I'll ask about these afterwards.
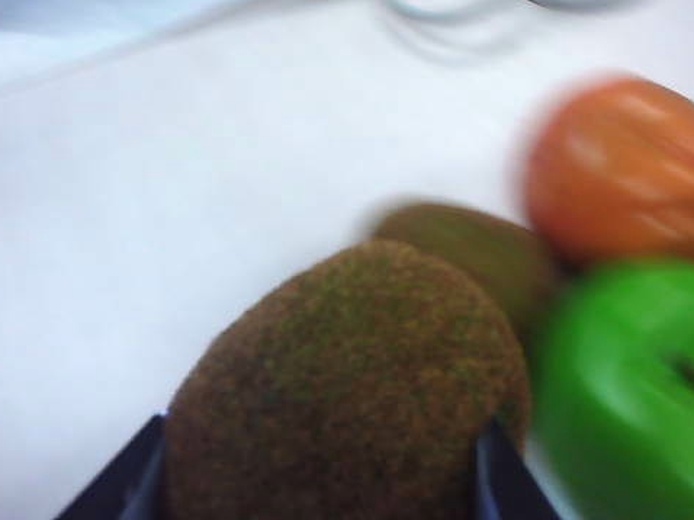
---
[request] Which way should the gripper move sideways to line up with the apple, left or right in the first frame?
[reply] right
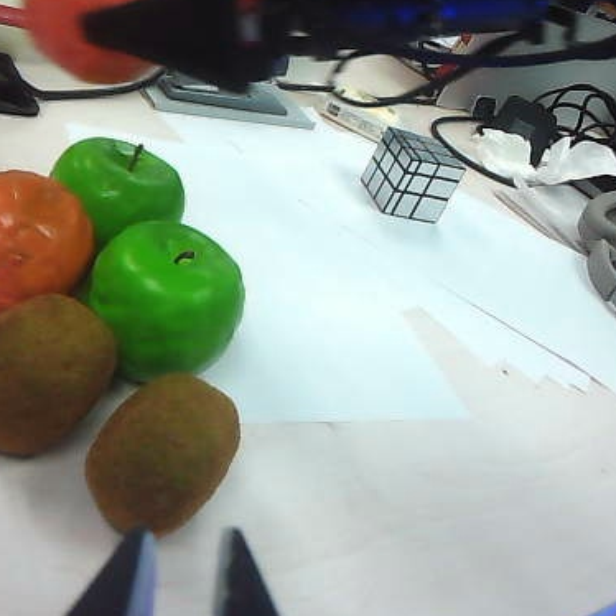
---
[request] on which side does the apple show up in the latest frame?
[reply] left
